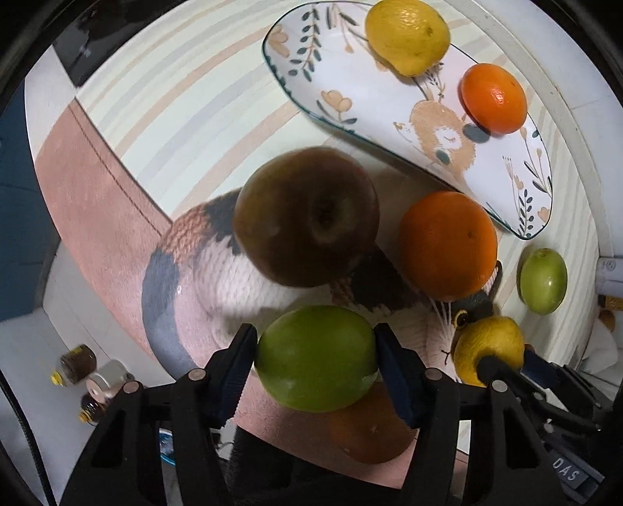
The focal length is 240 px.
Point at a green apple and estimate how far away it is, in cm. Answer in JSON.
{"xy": [315, 359], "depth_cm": 9.3}
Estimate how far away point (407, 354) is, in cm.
8.8
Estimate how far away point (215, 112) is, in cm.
12.4
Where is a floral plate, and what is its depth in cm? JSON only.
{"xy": [389, 101], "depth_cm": 13.1}
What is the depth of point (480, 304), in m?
0.158
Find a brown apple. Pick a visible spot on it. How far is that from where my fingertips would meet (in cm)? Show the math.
Where the fingertips would meet: at (312, 326), depth ~ 13.1 cm
Brown apple: at (307, 216), depth ~ 8.1 cm
Forward = object depth - fingertip depth = 8.1 - 13.1 = -5.0 cm
Right of the fingertips ~ -0.2 cm
Down from the fingertips ~ -5.1 cm
Distance = sqrt(forward**2 + right**2 + down**2) = sqrt((-5.0)**2 + (-0.2)**2 + (-5.1)**2) = 7.1 cm
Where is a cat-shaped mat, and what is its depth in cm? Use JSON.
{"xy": [218, 272], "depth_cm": 13.2}
